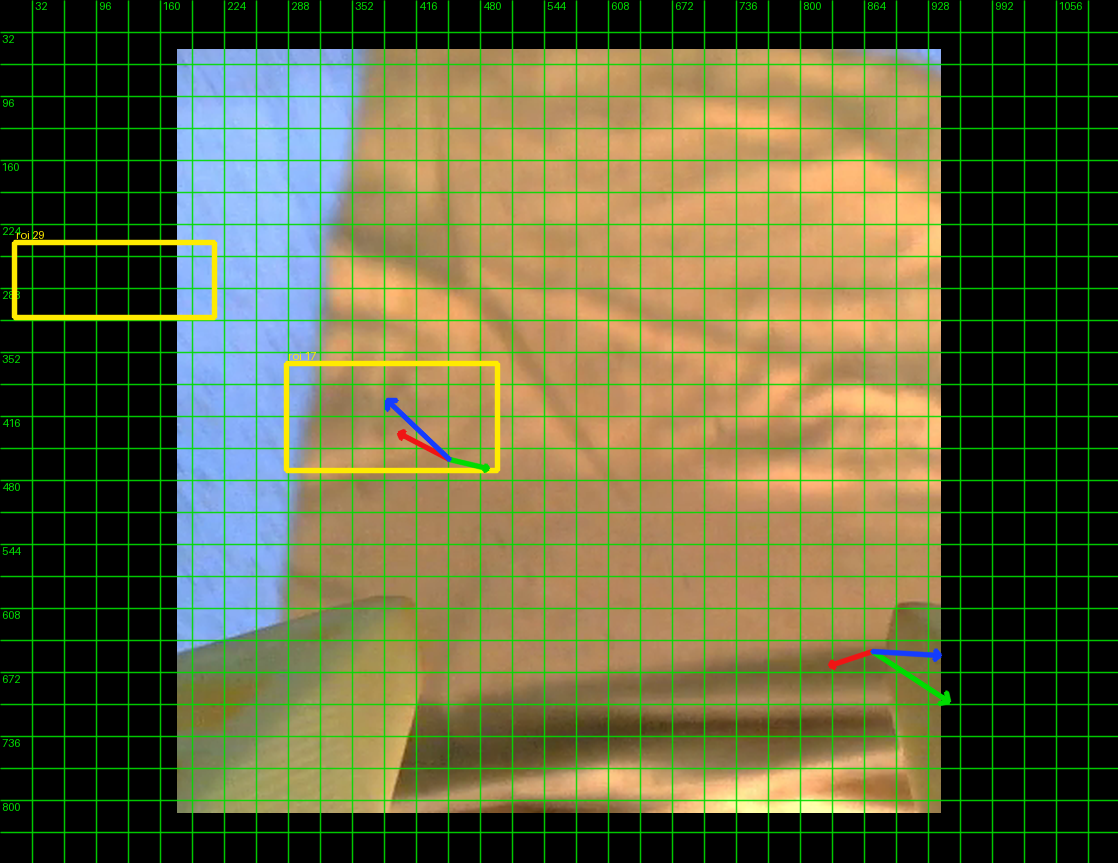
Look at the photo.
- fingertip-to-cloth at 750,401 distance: 15.7 centimeters.
